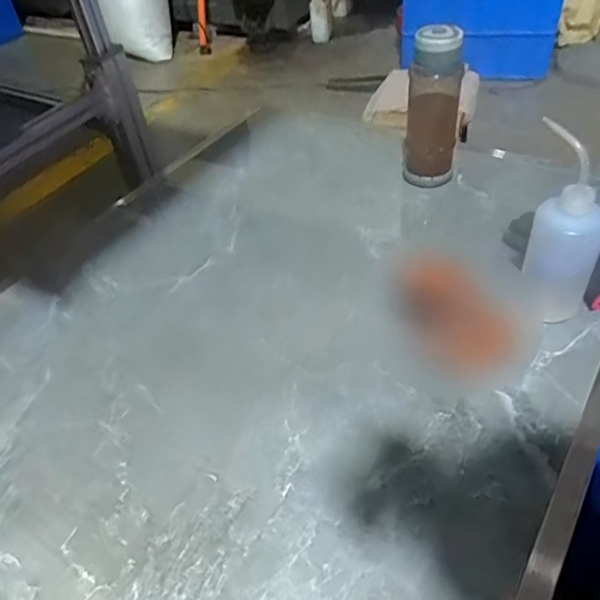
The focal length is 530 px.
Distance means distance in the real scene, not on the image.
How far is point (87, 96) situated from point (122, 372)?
726 mm

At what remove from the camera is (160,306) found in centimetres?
73.5

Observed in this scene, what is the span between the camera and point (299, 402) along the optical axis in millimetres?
600

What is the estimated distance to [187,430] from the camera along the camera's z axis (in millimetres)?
587

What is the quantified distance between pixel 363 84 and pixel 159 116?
1008mm

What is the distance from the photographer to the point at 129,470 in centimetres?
55.8

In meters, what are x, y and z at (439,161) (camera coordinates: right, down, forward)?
(0.235, -0.233, 0.896)

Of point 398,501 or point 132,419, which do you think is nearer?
point 398,501

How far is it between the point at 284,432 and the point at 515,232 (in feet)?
1.410

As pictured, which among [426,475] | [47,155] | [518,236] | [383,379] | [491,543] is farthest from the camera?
[47,155]

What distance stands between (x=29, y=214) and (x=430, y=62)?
5.220ft

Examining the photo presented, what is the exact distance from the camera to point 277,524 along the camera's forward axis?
501mm

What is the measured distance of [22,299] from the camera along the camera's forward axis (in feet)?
2.536

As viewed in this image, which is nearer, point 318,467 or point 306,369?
point 318,467

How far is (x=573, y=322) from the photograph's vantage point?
636mm

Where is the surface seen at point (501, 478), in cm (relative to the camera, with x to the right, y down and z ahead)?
(19.3, 17.1, 51.0)

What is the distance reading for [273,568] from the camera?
47.3cm

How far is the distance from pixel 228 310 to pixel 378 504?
33.4cm

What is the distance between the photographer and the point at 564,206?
0.555 meters

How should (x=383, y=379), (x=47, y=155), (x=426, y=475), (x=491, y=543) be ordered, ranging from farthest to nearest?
(x=47, y=155) > (x=383, y=379) > (x=426, y=475) > (x=491, y=543)

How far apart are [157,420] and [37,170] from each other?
1766mm

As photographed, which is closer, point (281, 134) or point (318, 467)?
point (318, 467)

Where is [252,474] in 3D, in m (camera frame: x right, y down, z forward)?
(-0.049, 0.177, 0.541)
